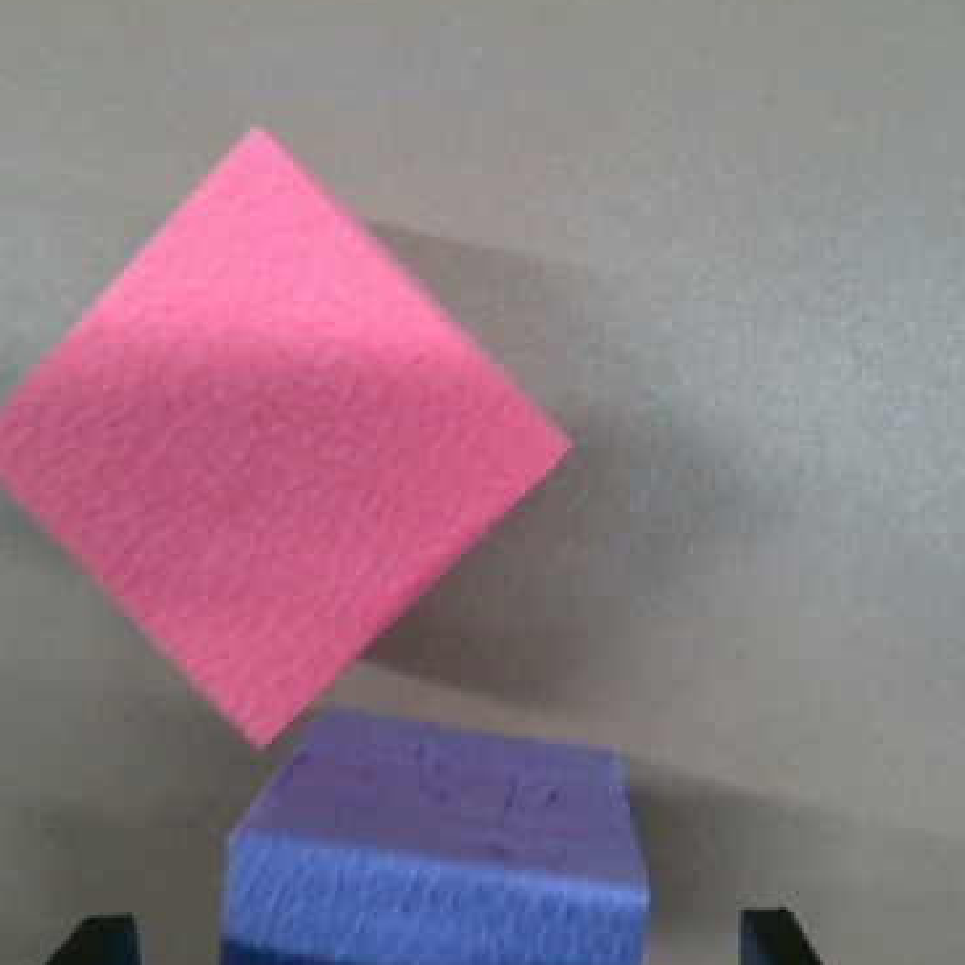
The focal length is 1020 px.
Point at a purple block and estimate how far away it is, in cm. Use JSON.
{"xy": [441, 897], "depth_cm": 13.5}
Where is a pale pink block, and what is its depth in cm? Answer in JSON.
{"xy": [267, 441], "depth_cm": 13.6}
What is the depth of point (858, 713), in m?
0.194
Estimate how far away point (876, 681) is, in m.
0.193
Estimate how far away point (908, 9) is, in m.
0.180
